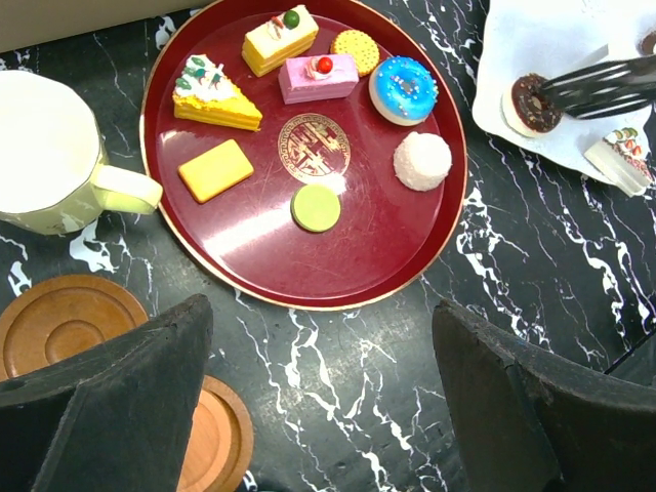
Compared with the blue doughnut, does the pale-yellow mug need the focus ring turned more toward minimum focus?
=> yes
If the blue doughnut were mistakenly moved to exactly where the pale-yellow mug is, would it shift to the right or left?
=> left
For a person facing the camera, which one is on their left, the blue doughnut or the pale-yellow mug?
=> the blue doughnut
If a second camera were placed far out along the first camera's view direction, facing back at it, which object would it see as more distant, the blue doughnut or the pale-yellow mug?
=> the pale-yellow mug
